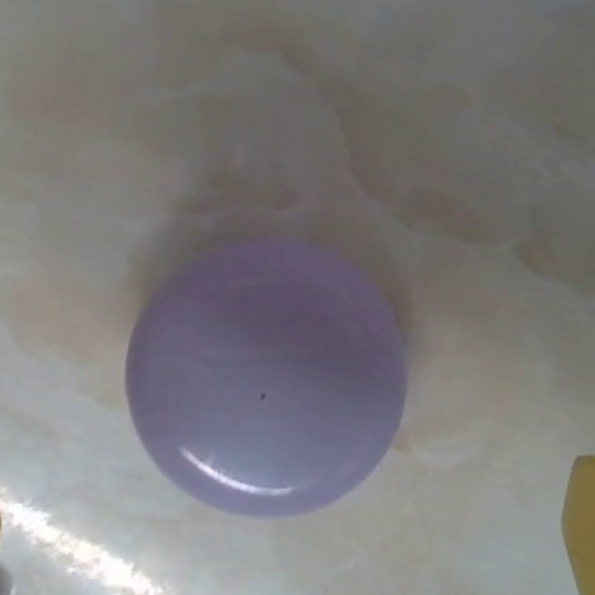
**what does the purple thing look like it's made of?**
smooth, shiny plastic

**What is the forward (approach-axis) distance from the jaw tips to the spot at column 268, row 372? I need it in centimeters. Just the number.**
2.8

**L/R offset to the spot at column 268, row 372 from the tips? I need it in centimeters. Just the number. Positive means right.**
-0.2

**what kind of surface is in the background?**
it's a pale, glossy surface with a marble-like pattern.

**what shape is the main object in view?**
it looks round, like a disc or dome.

